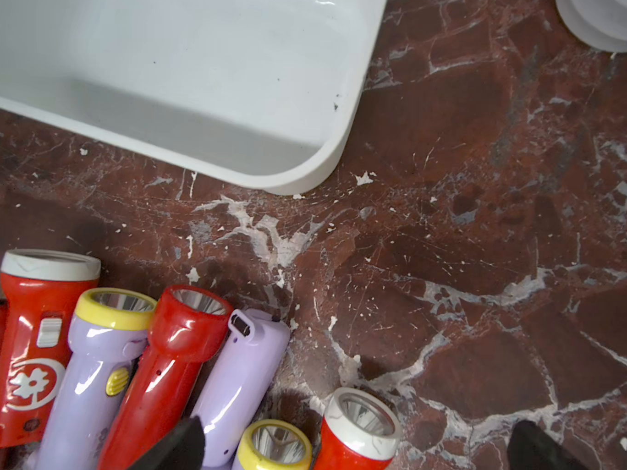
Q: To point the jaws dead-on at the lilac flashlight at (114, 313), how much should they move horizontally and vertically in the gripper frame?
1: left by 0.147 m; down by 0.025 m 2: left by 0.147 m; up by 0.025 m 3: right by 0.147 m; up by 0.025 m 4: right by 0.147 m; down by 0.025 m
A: 1
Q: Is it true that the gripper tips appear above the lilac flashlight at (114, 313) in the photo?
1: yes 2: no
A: 2
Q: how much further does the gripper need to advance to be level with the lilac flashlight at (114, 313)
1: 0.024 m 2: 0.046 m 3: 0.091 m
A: 3
